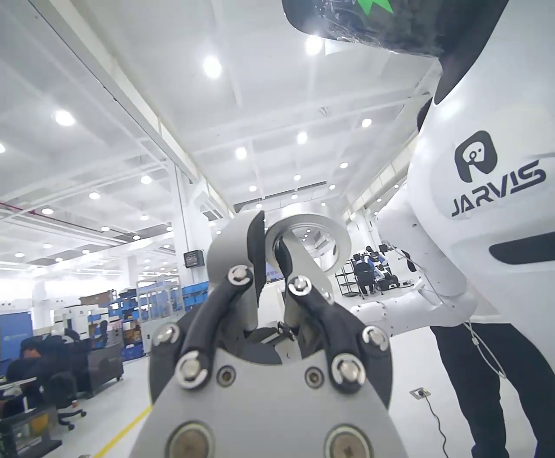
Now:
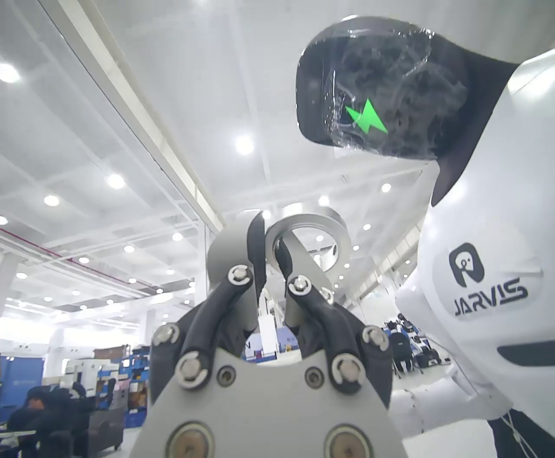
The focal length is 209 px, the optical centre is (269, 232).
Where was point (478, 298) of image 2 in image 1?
[484, 191]
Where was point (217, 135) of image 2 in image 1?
[178, 54]
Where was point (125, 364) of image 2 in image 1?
[115, 307]
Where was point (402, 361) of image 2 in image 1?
[366, 286]
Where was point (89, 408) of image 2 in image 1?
[86, 349]
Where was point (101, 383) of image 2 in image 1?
[93, 326]
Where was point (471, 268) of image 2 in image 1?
[481, 159]
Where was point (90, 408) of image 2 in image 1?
[87, 349]
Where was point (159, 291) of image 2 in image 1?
[136, 238]
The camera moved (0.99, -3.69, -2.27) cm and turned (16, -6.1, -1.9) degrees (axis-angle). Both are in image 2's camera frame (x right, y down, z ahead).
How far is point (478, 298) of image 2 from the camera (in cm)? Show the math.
Same point in image 1: (484, 191)
Lens distortion: too large to triangulate
Estimated depth ≈ 14.5 cm
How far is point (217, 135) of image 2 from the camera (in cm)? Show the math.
Same point in image 1: (178, 54)
Lens distortion: too large to triangulate
Estimated depth ≈ 664.9 cm
